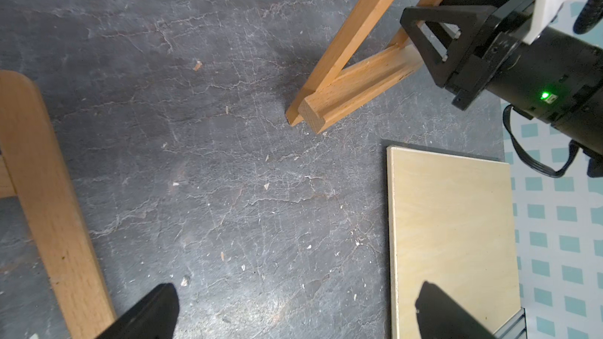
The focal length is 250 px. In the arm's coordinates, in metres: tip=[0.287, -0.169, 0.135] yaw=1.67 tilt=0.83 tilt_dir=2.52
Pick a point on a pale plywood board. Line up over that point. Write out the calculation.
Pale plywood board: pixel (448, 194)
Going straight down, the gripper lands at: (203, 244)
Error right in the image ≈ 0.374 m
Error up in the image ≈ 0.030 m
Image right, in the arm's axes = (cos(yaw), sin(yaw)) = (cos(1.67), sin(1.67)) = (-0.099, 0.995)
Image up, in the arm's axes = (-sin(yaw), cos(yaw)) = (-0.995, -0.099)
Move = error right · image right + error up · image up = 0.374 · (-0.099, 0.995) + 0.030 · (-0.995, -0.099) = (-0.067, 0.369) m
Goal = tip + move = (0.287, -0.169) + (-0.067, 0.369) = (0.220, 0.200) m
Length of the move = √((-0.067)² + 0.369²) = 0.375 m
Lined up already (within 0.02 m)? 0.375 ≥ 0.02, so no
